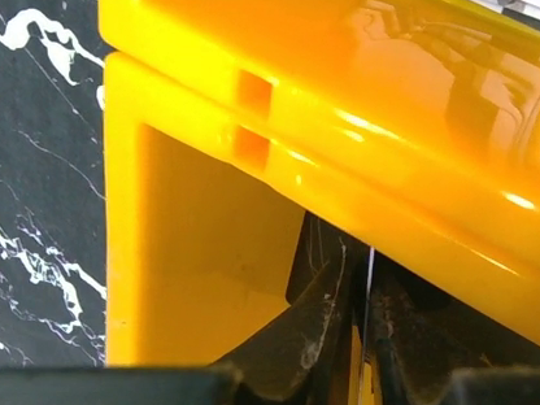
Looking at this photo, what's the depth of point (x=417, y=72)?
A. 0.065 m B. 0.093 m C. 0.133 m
B. 0.093 m
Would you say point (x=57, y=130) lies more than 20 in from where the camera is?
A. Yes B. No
B. No
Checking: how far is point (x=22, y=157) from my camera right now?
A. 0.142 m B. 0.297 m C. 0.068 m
B. 0.297 m
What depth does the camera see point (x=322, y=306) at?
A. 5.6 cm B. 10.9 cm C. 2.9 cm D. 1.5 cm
B. 10.9 cm
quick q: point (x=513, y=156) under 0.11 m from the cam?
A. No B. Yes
B. Yes
